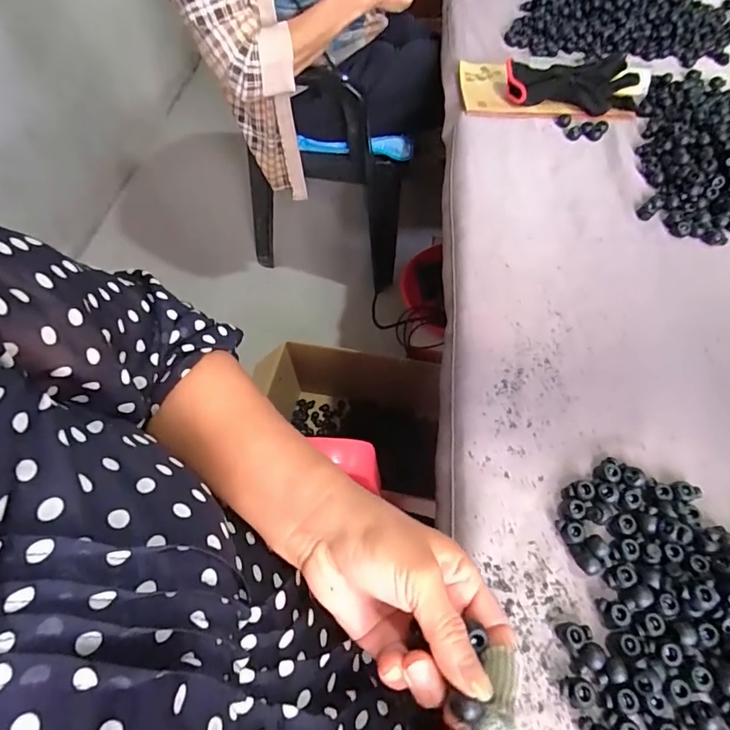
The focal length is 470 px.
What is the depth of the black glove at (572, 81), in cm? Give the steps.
Opposite edges: (507, 90), (639, 82)
True size ~ 16.9 cm
Size in the image = sqrt((639 - 507)**2 + (90 - 82)**2) = 132 px
Distance = focal length * true size / size in the image = 470 * 16.9 / 132 = 60.2 cm
